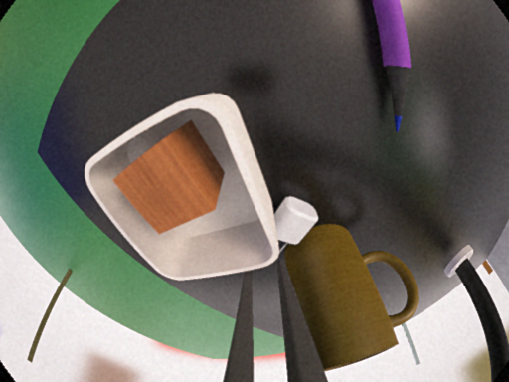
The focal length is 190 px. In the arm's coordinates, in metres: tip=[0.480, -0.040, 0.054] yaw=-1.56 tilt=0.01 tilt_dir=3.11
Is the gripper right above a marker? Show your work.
Marker: pixel (394, 51)
Going straight down, the gripper lands at: (262, 235)
Error right in the image: about 0.071 m
Error up in the image: about 0.144 m
Image right, in the arm's axes = (cos(yaw), sin(yaw)) = (cos(-1.56), sin(-1.56)) = (0.011, -1.000)
Image up, in the arm's axes = (-sin(yaw), cos(yaw)) = (1.000, 0.011)
Move = error right * image right + error up * image up = 0.071 * (0.011, -1.000) + 0.144 * (1.000, 0.011) = (0.145, -0.069) m
Goal = tip + move = (0.480, -0.040) + (0.145, -0.069) = (0.625, -0.109) m
Length of the move = sqrt(0.145^2 + (-0.069)^2) = 0.161 m
Lined up (within 0.02 m)? 0.161 >= 0.02, so no
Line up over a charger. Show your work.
Charger: pixel (293, 221)
Going straight down, the gripper lands at: (262, 235)
Error right in the image: about 0.018 m
Error up in the image: about 0.032 m
Image right, in the arm's axes = (cos(yaw), sin(yaw)) = (cos(-1.56), sin(-1.56)) = (0.011, -1.000)
Image up, in the arm's axes = (-sin(yaw), cos(yaw)) = (1.000, 0.011)
Move = error right * image right + error up * image up = 0.018 * (0.011, -1.000) + 0.032 * (1.000, 0.011) = (0.032, -0.018) m
Goal = tip + move = (0.480, -0.040) + (0.032, -0.018) = (0.512, -0.058) m
Length of the move = sqrt(0.032^2 + (-0.018)^2) = 0.037 m
Already lined up (within 0.02 m)? 0.037 >= 0.02, so no
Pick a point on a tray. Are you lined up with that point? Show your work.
Tray: pixel (209, 234)
Going straight down, the gripper lands at: (262, 235)
Error right in the image: about -0.042 m
Error up in the image: about 0.005 m
Image right, in the arm's axes = (cos(yaw), sin(yaw)) = (cos(-1.56), sin(-1.56)) = (0.011, -1.000)
Image up, in the arm's axes = (-sin(yaw), cos(yaw)) = (1.000, 0.011)
Move = error right * image right + error up * image up = -0.042 * (0.011, -1.000) + 0.005 * (1.000, 0.011) = (0.005, 0.042) m
Goal = tip + move = (0.480, -0.040) + (0.005, 0.042) = (0.485, 0.002) m
Length of the move = sqrt(0.005^2 + 0.042^2) = 0.042 m
Lined up (within 0.02 m)? 0.042 >= 0.02, so no
